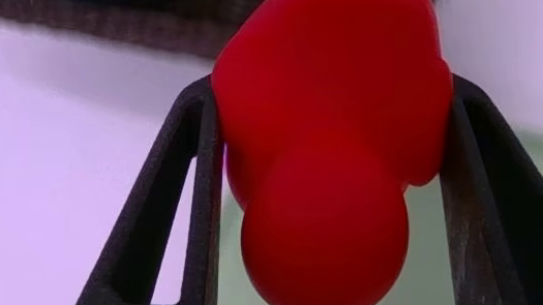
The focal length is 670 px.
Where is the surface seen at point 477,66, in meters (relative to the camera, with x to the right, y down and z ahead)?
(0.105, -0.044, 0.342)

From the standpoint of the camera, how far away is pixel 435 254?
1.032 ft

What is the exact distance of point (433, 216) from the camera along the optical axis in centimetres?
32.1

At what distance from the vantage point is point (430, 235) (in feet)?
1.044

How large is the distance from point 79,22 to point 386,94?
0.826 feet

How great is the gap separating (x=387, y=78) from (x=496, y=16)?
0.274 metres

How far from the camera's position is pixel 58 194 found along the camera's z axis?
0.421m

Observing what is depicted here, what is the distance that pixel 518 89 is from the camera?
329 mm

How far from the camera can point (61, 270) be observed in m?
0.400

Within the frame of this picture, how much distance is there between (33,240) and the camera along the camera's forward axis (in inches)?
16.42

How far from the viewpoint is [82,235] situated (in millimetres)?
403

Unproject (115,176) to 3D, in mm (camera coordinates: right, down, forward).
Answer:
(-95, 14, 409)

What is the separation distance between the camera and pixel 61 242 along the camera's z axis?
1.336 feet

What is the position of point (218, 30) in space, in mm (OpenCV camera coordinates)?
(-23, -53, 288)
